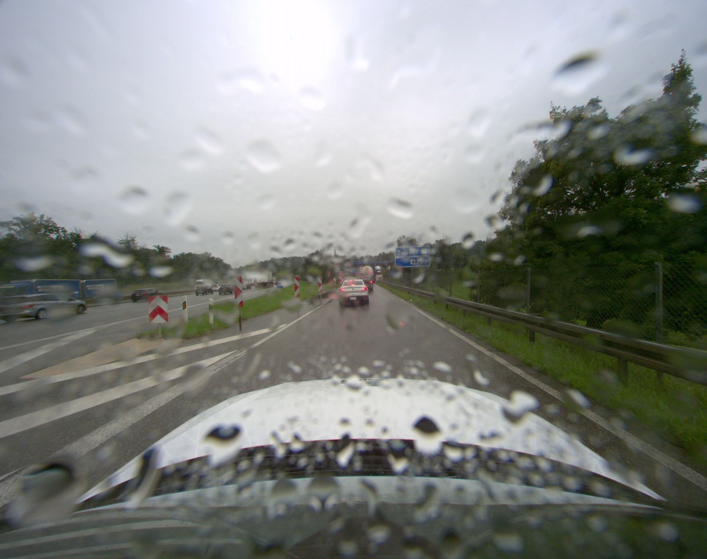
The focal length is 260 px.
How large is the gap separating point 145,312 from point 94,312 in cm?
98

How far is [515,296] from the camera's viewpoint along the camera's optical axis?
28.0 feet

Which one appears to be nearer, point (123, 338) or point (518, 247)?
point (123, 338)

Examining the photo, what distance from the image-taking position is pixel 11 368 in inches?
196

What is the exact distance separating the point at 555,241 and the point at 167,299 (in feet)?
38.2

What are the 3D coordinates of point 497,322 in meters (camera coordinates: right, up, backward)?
(4.02, -1.28, -7.68)

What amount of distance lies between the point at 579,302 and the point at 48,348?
529 inches

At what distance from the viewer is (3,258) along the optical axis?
78088 mm

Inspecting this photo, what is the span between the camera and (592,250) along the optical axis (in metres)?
7.84

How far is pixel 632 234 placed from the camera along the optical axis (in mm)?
7274

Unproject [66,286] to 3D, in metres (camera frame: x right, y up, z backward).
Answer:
(-47.03, -1.36, -42.54)

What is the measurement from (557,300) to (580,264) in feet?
3.79

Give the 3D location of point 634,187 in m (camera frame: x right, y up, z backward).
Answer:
(6.76, 2.18, -6.49)

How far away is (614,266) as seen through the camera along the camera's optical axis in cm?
686

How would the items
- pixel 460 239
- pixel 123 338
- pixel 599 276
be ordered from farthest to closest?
pixel 460 239 > pixel 599 276 > pixel 123 338

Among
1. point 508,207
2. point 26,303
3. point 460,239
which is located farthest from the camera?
point 460,239

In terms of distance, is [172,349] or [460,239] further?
[460,239]

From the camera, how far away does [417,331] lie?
24.1 feet

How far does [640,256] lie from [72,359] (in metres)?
12.7

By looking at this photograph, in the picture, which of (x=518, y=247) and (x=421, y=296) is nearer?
(x=518, y=247)

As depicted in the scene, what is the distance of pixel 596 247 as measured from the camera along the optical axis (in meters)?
7.68

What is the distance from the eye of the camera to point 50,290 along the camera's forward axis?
3991 centimetres

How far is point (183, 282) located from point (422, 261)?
1165 inches
